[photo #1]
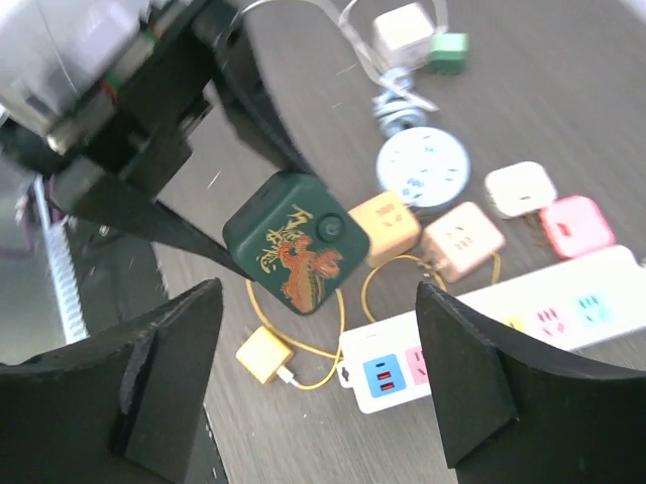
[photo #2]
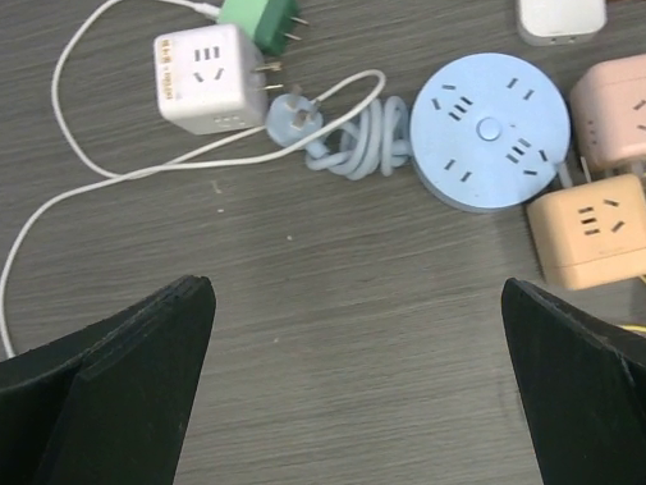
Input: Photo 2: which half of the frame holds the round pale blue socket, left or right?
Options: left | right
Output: right
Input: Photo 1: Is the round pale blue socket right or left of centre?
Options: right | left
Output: right
